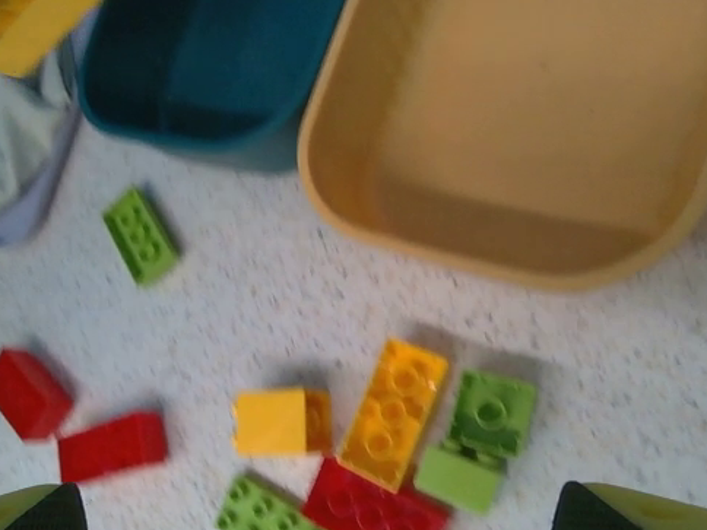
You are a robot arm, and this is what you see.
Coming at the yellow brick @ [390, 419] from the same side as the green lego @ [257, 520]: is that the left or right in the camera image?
left

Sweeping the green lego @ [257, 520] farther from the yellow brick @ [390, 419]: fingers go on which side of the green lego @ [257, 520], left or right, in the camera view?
right

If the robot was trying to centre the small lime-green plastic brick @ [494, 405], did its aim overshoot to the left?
yes

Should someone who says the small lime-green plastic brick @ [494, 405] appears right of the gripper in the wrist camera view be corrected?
no

